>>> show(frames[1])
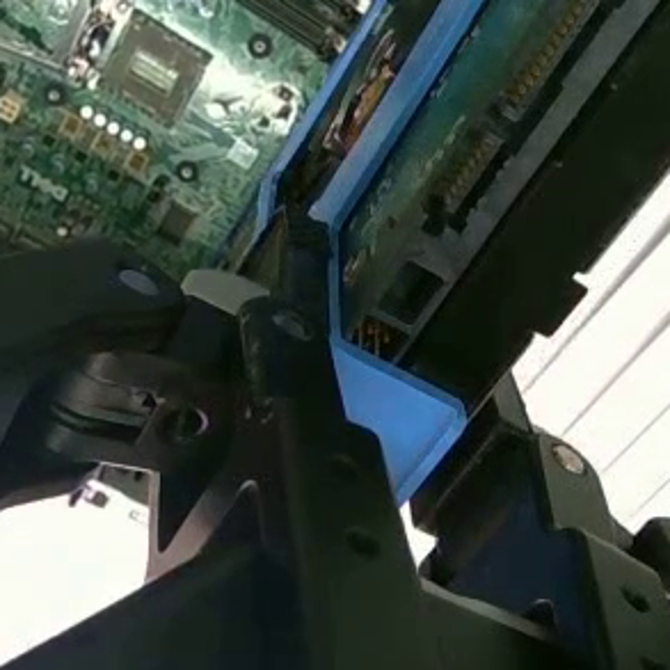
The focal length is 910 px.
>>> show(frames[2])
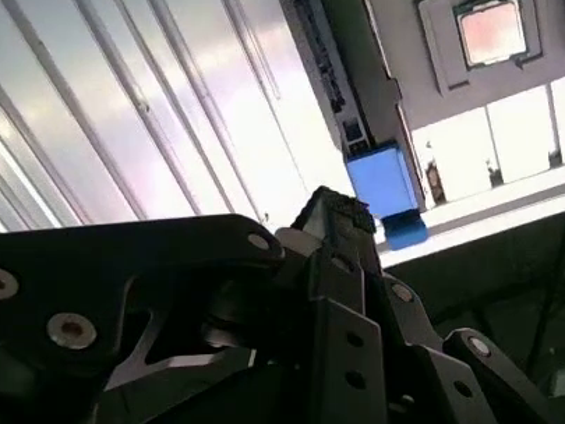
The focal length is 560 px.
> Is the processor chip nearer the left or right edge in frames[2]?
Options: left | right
right
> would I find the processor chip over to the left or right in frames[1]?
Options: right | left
left
